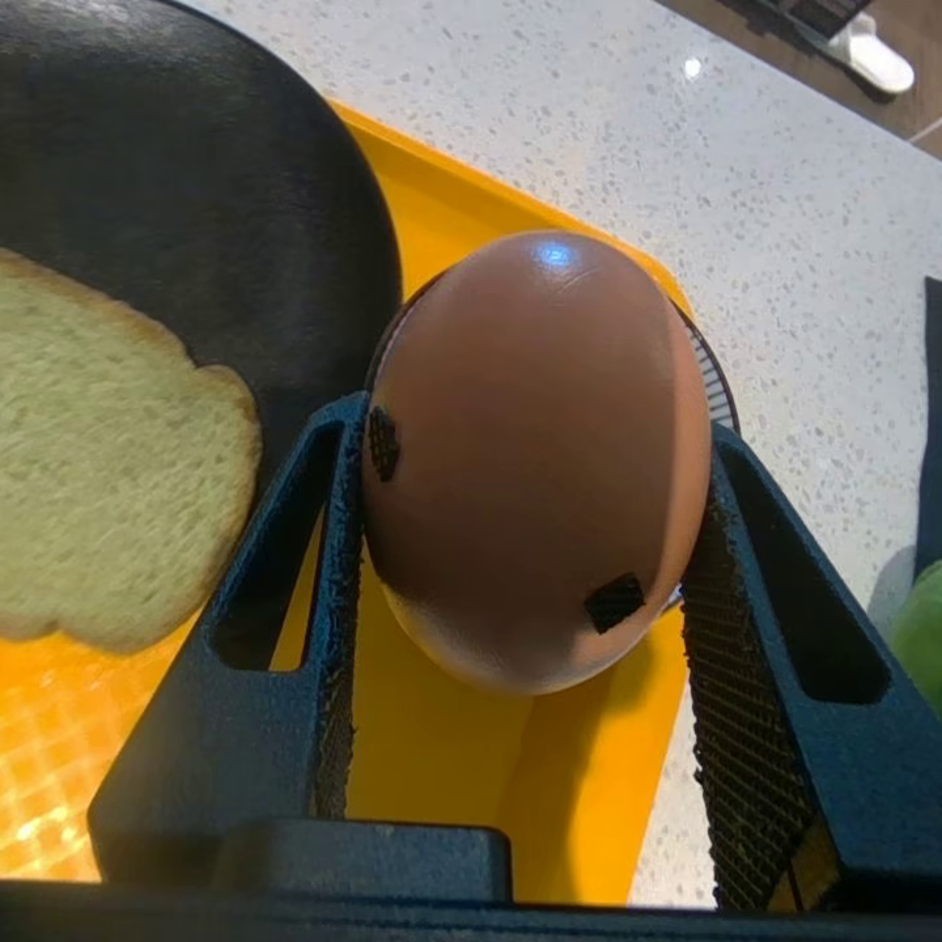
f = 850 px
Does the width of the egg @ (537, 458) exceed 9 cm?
Nope
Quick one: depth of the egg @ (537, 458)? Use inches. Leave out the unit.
3.4
